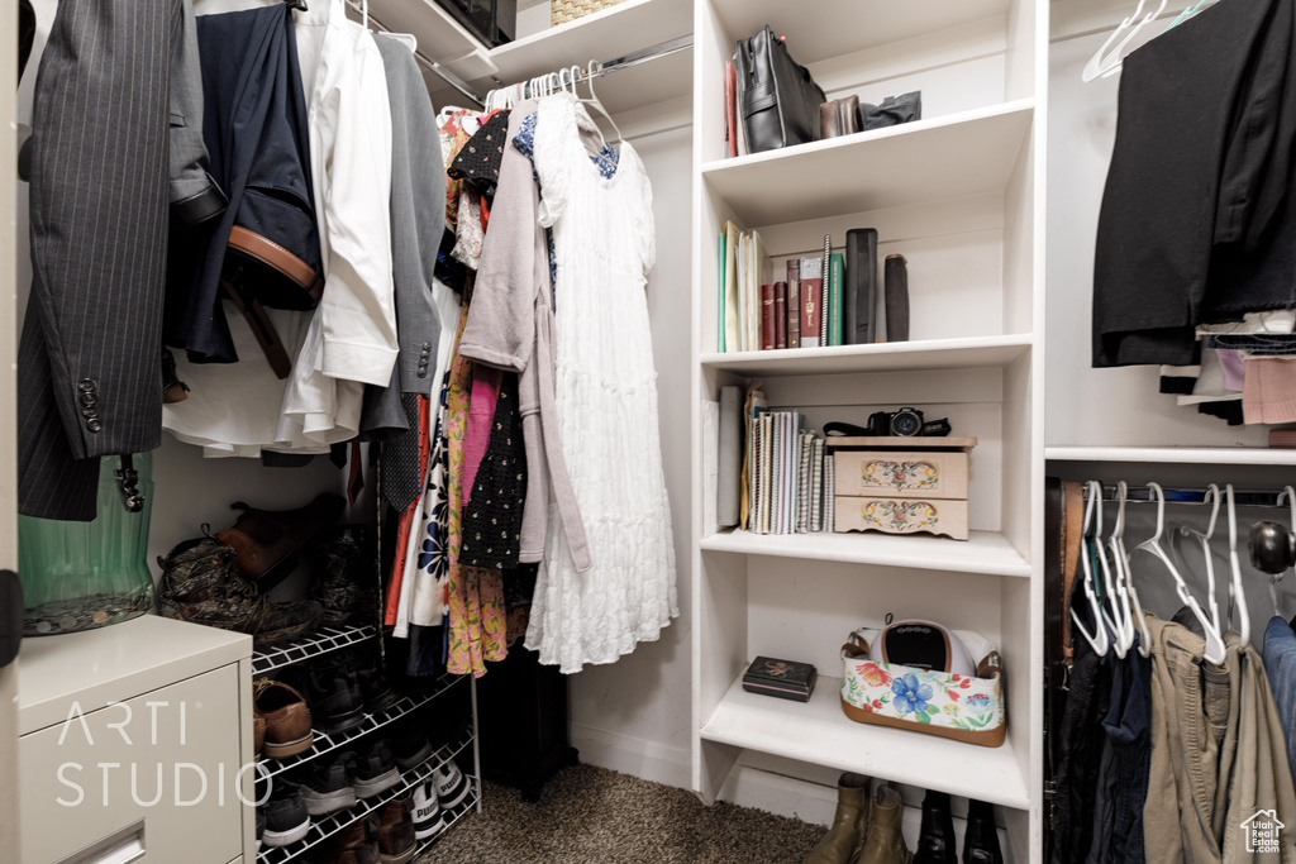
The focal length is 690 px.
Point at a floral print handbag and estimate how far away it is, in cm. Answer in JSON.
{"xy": [925, 693], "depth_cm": 127.4}
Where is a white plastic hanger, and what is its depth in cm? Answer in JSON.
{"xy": [1089, 588], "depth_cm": 117.5}
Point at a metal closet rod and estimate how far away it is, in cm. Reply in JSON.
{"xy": [630, 58], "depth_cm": 152.4}
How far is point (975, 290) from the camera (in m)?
1.405
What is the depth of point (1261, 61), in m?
0.980
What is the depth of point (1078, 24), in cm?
131.7
